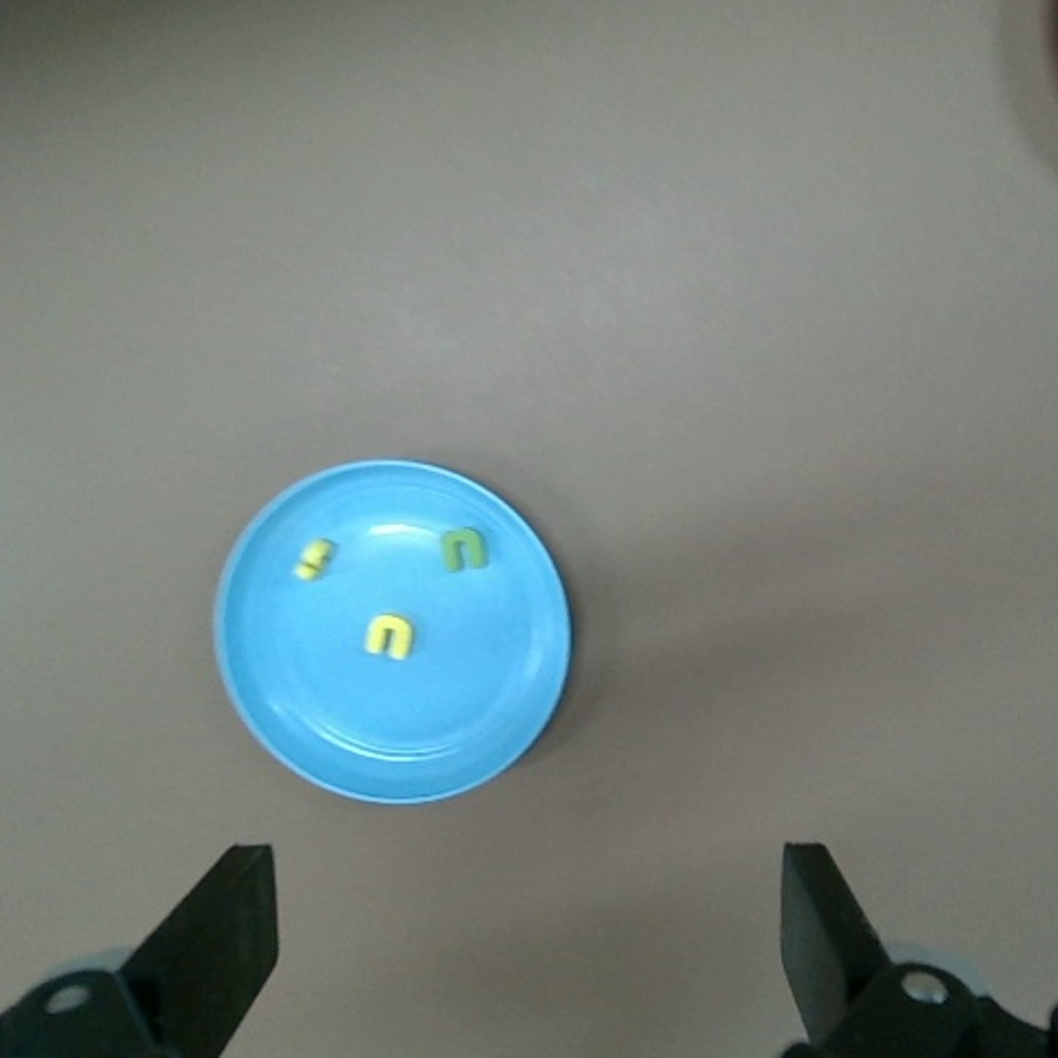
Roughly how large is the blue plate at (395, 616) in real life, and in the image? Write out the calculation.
Real size ≈ 19.7 cm
Opposite edges: (267, 506), (516, 755)
Size in pixels = √((516 - 267)² + (755 - 506)²) = 352 px
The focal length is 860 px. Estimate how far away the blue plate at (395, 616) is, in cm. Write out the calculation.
Depth = focal length × real size / size in pixels = 860 × 19.7 / 352 = 48.1 cm
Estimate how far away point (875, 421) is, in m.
0.487
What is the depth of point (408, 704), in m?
0.503
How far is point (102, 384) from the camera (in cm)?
48.5
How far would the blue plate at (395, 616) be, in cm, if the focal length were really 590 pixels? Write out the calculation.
Depth = focal length × real size / size in pixels = 590 × 19.7 / 352 = 33.0 cm
